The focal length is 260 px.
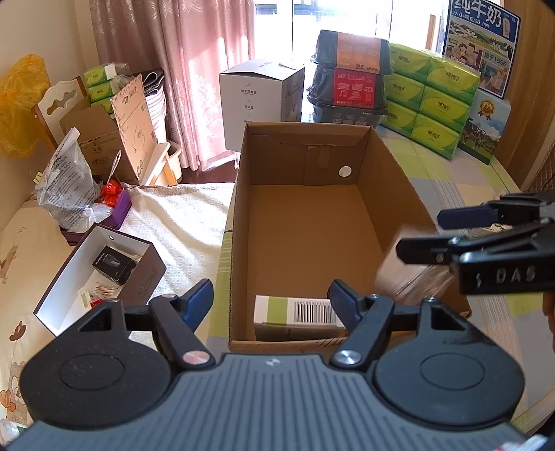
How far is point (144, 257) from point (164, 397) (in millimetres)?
585

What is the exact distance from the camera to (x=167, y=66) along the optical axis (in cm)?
120.6

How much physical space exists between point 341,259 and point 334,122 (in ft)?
1.22

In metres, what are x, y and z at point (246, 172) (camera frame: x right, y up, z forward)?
(-0.039, 0.070, 0.376)

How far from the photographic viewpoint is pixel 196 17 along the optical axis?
3.454ft

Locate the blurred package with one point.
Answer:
(406, 274)

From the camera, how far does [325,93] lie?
534 mm

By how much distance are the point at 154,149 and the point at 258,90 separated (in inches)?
38.10

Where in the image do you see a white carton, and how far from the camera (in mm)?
(260,101), 437 mm

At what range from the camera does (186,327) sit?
7.4 centimetres

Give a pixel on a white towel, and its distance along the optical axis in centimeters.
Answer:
(180, 215), 80.2 centimeters

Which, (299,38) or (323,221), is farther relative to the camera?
(299,38)

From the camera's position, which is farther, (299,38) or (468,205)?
(299,38)

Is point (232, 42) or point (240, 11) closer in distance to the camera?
point (240, 11)

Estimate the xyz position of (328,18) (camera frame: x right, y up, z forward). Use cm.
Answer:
(34.4, 125.2, 121.9)

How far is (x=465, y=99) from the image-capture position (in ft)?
1.43

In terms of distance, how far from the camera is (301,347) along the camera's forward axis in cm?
16.6

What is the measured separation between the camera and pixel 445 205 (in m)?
0.45

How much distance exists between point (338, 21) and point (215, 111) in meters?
0.98

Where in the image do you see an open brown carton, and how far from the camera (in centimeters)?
(312,226), 41.0 centimeters

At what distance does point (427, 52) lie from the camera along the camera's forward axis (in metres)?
0.45
